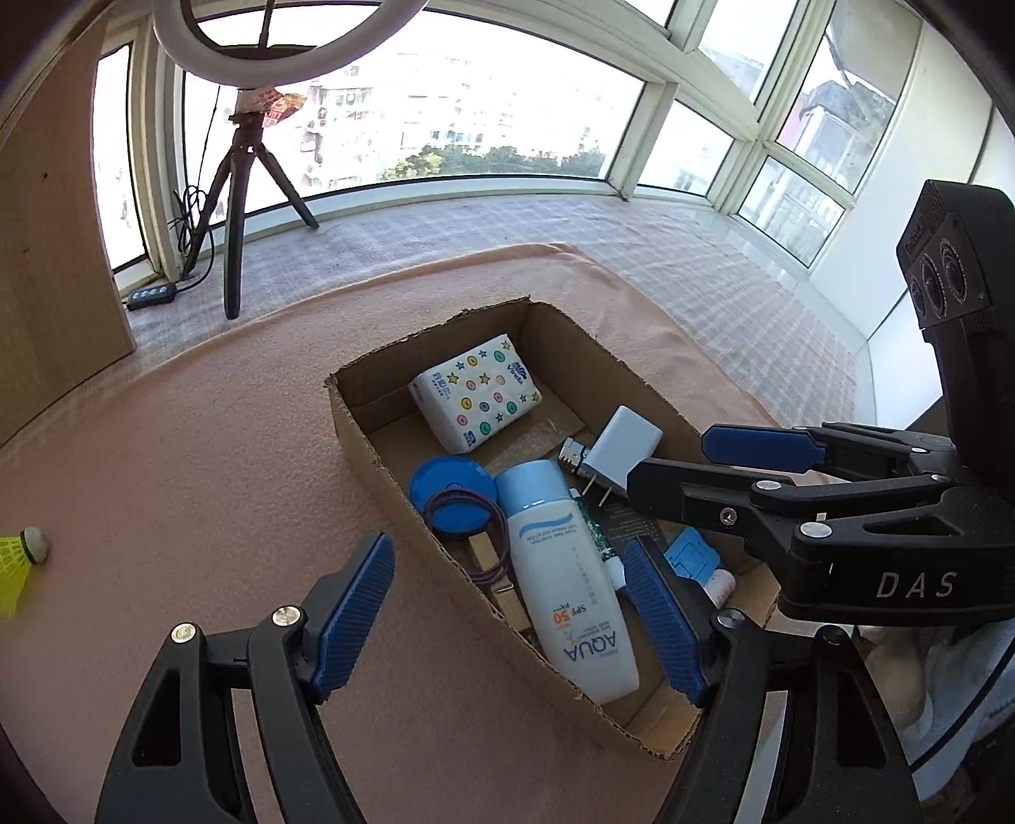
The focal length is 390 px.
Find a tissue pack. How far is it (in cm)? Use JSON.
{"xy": [476, 400], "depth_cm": 24.0}
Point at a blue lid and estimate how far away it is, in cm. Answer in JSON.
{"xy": [445, 492], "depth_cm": 22.7}
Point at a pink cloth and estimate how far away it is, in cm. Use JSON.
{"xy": [191, 476], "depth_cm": 19.6}
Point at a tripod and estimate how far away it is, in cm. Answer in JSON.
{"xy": [245, 184], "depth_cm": 23.9}
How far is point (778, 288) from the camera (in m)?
0.784
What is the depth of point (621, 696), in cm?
17.8
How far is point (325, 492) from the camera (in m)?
0.221
